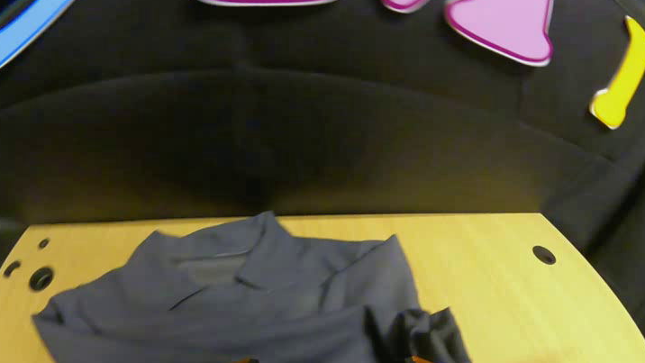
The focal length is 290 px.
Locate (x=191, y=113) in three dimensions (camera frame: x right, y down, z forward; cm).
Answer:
(-12.6, -8.0, 25.6)

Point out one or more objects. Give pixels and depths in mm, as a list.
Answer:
- black cloth wall (260, 150): 307 mm
- light wooden bench (549, 322): 260 mm
- grey garment (260, 313): 246 mm

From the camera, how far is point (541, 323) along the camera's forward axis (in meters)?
0.258

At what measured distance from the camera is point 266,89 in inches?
9.86

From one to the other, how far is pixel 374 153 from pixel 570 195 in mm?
497

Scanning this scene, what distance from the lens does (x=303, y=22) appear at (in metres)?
0.204

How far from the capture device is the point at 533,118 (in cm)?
29.7

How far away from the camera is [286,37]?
0.214 meters

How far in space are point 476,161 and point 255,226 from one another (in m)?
0.318

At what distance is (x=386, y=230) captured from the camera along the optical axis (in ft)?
1.358

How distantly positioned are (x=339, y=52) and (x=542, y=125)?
0.971 ft

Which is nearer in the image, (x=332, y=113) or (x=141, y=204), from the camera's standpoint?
(x=332, y=113)

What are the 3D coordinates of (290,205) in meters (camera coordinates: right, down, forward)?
(-0.044, 0.037, 0.389)

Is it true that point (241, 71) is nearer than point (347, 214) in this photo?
Yes

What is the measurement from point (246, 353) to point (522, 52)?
16.81 inches

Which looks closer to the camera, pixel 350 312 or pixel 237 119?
pixel 350 312

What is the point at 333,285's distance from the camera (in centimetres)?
28.9

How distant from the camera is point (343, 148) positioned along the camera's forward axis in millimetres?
317
